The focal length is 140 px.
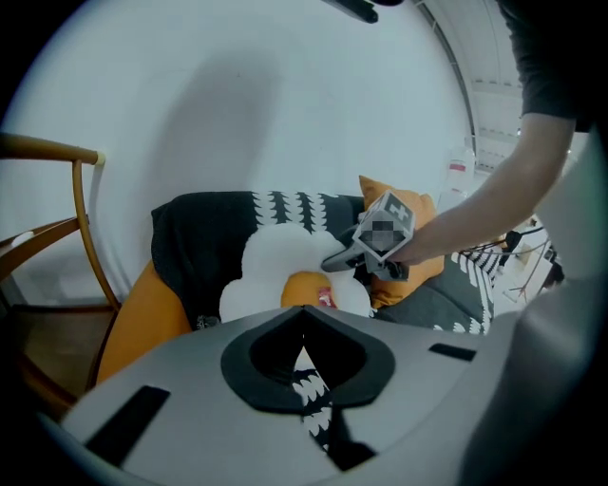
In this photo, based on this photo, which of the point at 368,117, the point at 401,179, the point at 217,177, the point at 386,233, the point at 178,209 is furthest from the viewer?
the point at 401,179

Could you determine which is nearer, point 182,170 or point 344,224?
point 182,170

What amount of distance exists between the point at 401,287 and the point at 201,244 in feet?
1.614

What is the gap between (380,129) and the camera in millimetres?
441

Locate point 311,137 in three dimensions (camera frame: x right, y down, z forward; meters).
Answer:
(0.016, -0.269, 0.341)

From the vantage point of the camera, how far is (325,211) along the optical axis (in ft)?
1.221

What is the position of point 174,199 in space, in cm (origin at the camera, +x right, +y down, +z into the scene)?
(-26.7, -7.8, 23.1)

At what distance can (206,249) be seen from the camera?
241mm

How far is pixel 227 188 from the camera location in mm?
296

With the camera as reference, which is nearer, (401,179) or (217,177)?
(217,177)

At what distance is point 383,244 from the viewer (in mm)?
198

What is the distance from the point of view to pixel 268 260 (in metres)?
0.246

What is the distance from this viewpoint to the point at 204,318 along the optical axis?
22.4 cm

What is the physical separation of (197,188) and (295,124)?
280 mm

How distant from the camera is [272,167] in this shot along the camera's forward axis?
328 millimetres

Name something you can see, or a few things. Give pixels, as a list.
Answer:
- wooden chair (85,219)

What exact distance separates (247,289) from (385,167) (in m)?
0.652

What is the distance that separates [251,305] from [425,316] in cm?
49.7
